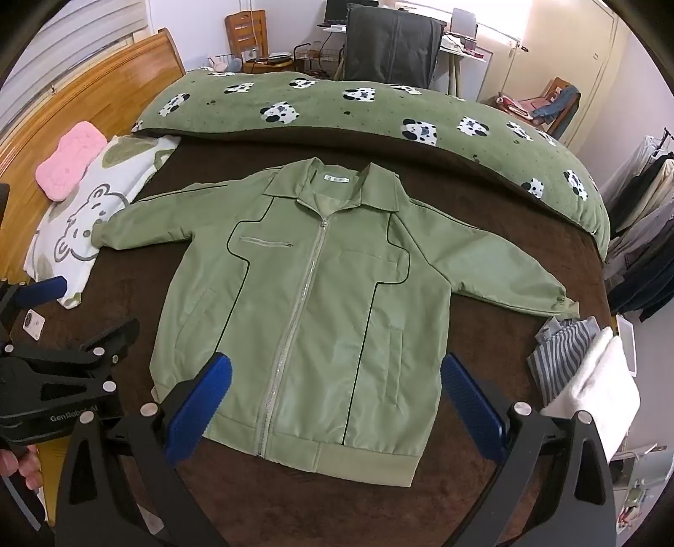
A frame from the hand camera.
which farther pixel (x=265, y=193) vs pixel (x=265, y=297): Pixel (x=265, y=193).
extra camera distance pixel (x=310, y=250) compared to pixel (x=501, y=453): 18 in.
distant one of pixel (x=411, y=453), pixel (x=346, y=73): Pixel (x=346, y=73).
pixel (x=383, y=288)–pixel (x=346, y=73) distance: 48 in.
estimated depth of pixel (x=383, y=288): 19 in.
